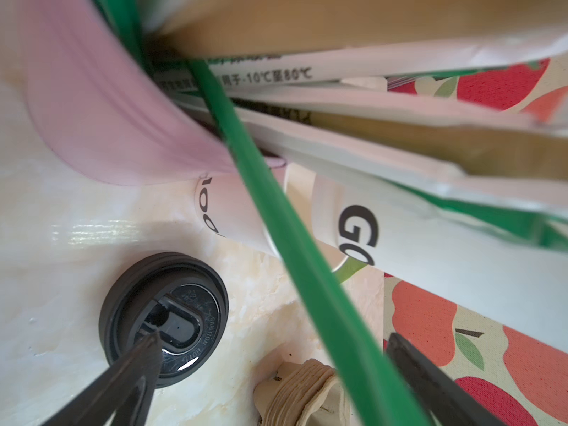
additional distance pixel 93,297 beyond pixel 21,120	30 mm
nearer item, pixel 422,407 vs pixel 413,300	pixel 422,407
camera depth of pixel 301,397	238 mm
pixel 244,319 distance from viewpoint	265 mm
